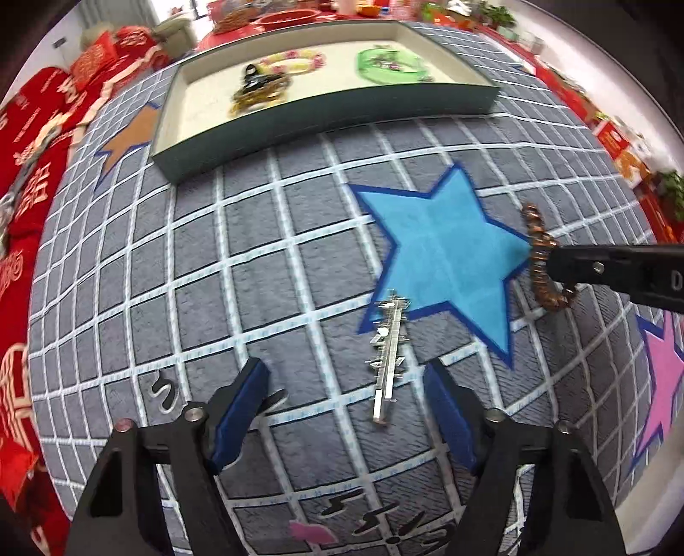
(1) I need to know which of the blue star near 445,252 and pixel 508,472 is farther from the camera.
[a] the blue star near 445,252 [b] pixel 508,472
Solution: [a]
(2) From the camera, how far is the silver hair clip near 387,359?
[a] 119 mm [b] 58 mm [c] 83 mm
Solution: [a]
(3) What distance separates pixel 219,435 from the camera?
[a] 64 mm [b] 119 mm [c] 221 mm
Solution: [a]
(4) distance the blue star near 445,252 and pixel 135,259
[a] 116 mm [b] 67 mm [c] 199 mm [d] 342 mm
Solution: [c]
(5) Which is nearer in depth, pixel 451,136 or pixel 135,259?
[a] pixel 135,259 [b] pixel 451,136
Solution: [a]
(6) What distance separates pixel 144,390 from the camera?
[a] 23 mm [b] 114 mm [c] 66 mm [d] 39 mm
Solution: [b]
(7) Distance of pixel 495,195 from the lens?
[a] 73 mm [b] 152 mm [c] 316 mm
Solution: [b]
